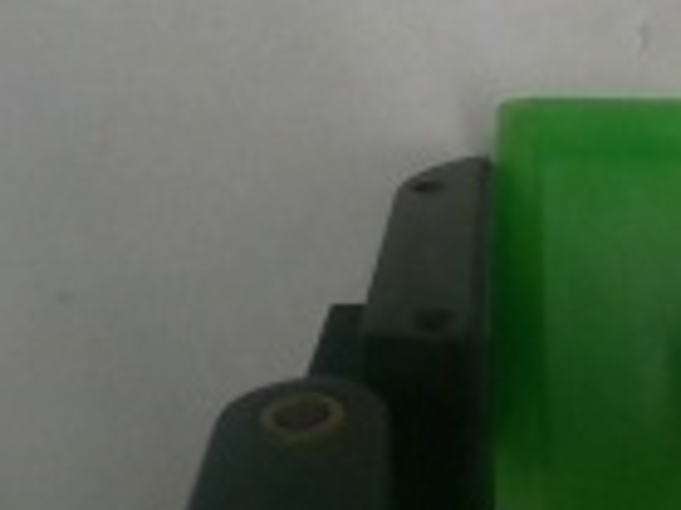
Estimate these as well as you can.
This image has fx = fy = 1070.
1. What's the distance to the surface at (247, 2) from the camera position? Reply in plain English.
Around 4.6 inches.
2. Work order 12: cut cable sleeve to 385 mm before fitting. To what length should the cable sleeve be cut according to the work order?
The cable sleeve should be cut to 385 mm.
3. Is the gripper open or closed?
Can't tell; only one side is visible.
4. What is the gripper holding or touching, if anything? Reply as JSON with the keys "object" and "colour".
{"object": "smooth block-like item", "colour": "green"}
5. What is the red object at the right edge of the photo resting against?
It's green, not red; it's against a dark gripper part.
